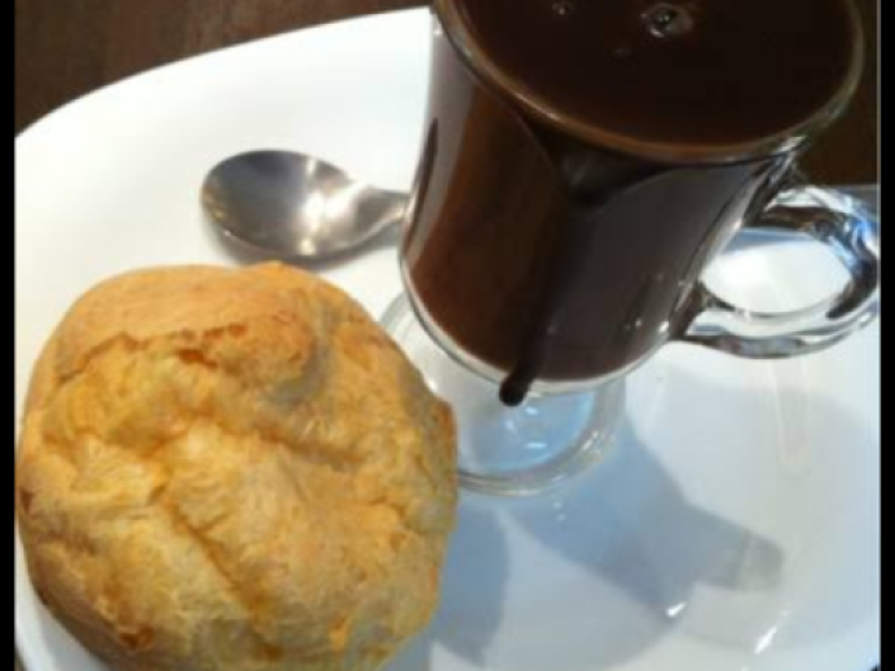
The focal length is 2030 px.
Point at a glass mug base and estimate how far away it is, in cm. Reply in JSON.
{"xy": [505, 429], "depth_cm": 50.3}
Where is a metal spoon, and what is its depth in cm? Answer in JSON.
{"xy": [297, 206], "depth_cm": 49.5}
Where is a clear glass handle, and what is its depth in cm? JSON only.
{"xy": [814, 319], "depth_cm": 46.0}
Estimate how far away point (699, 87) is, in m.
0.397
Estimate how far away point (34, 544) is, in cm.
41.2
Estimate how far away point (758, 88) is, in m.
0.399
